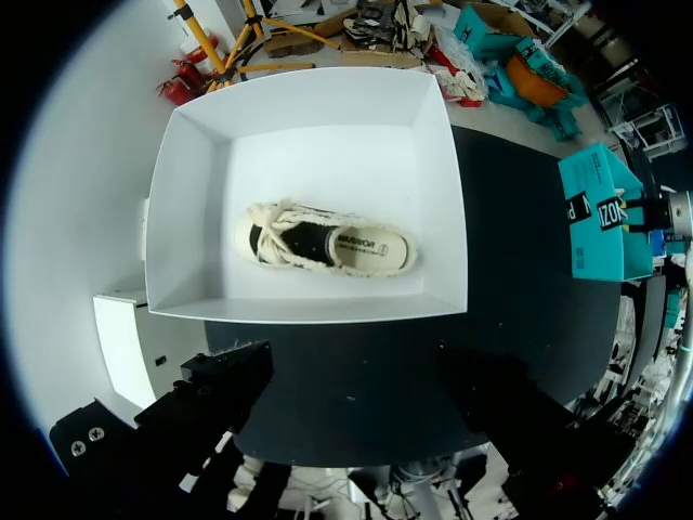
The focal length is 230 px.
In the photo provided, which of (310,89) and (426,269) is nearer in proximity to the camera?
(310,89)

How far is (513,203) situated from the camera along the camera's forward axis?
1.135 feet

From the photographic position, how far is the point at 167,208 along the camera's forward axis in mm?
237

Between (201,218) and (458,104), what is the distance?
5.054 feet

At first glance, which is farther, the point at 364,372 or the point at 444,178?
the point at 364,372

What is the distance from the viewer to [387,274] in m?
0.296

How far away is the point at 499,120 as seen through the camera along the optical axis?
1083 millimetres

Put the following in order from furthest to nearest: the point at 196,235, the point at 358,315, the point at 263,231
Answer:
the point at 196,235 > the point at 263,231 > the point at 358,315

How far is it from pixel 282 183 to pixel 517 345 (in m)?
0.525

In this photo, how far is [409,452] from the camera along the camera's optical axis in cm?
34.7

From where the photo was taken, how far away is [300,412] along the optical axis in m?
0.344

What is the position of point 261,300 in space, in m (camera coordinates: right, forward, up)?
(-0.140, 0.328, -0.053)

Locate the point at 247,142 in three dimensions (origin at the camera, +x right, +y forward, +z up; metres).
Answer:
(-0.190, 0.338, 0.223)

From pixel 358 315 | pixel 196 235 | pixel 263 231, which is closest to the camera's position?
pixel 358 315

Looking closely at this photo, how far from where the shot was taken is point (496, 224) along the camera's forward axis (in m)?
0.346

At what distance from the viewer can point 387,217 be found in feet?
1.122

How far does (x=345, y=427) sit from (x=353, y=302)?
0.253 metres

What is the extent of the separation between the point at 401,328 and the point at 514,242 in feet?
0.873

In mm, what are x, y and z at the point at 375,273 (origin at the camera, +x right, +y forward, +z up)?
(28, 291, -10)

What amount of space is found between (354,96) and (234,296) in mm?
363

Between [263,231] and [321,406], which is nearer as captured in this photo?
[263,231]

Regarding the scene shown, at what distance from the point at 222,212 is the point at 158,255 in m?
0.142

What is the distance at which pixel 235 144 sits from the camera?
33.8 cm
